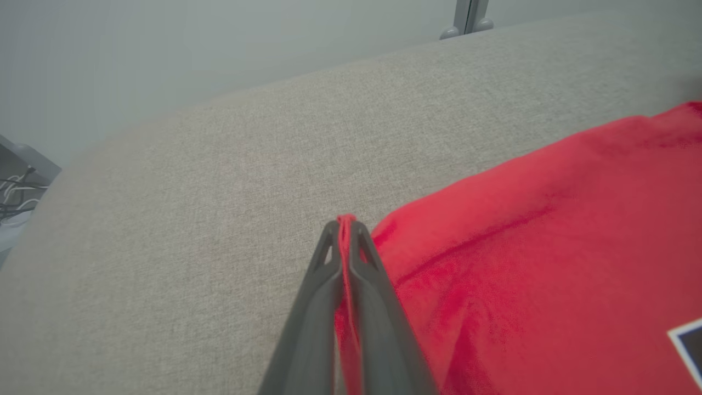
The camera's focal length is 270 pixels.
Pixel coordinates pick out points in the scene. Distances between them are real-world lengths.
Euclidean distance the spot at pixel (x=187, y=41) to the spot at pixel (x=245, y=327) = 19.9 inches
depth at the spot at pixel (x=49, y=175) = 23.2 inches
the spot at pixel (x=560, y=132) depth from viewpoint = 6.8 inches
